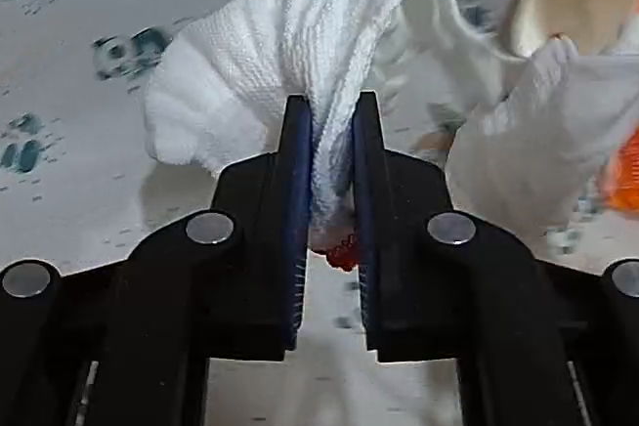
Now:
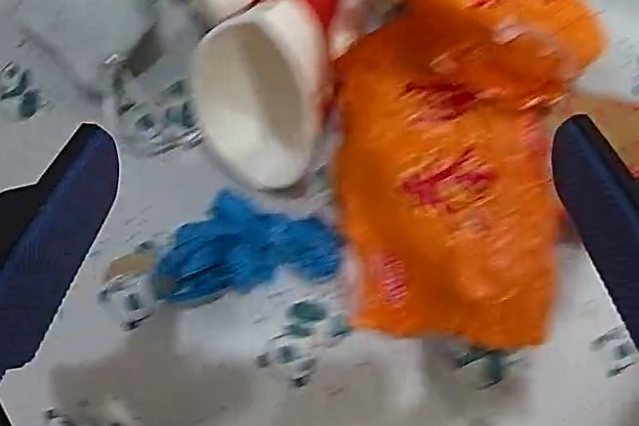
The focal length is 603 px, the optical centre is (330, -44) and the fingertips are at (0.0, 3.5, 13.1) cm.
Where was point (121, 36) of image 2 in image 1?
out of view
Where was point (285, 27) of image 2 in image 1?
out of view
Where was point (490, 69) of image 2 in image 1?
out of view
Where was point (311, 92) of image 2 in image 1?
[638, 3]
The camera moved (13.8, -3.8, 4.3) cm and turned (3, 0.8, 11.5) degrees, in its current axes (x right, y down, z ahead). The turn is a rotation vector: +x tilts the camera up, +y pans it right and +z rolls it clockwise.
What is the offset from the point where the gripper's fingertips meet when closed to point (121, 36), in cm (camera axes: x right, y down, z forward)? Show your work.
In image 1: out of view, so can't triangulate
Depth by eye ≈ 24.7 cm
Right of the camera ≈ -9.0 cm
Down from the camera ≈ 3.5 cm
Offset = (right, down, depth) - fingertips = (-9.0, 3.5, 24.7) - (0.0, 3.5, 13.1) = (-9.0, 0.0, 11.6) cm
Would closing now pinch that exact spot? no
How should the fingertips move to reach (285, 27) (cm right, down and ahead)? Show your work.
In image 1: out of view, so can't triangulate
Depth by eye ≈ 19.5 cm
Right of the camera = (x - centre x) * depth / focal length = (285 - 330) * 19.5 / 603 = -1.5 cm
Down from the camera = (y - centre y) * depth / focal length = (27 - (-44)) * 19.5 / 603 = 2.3 cm
Offset = (right, down, depth) - fingertips = (-1.5, 2.3, 19.5) - (0.0, 3.5, 13.1) = (-1.5, -1.2, 6.4) cm
Would closing now pinch that exact spot? no
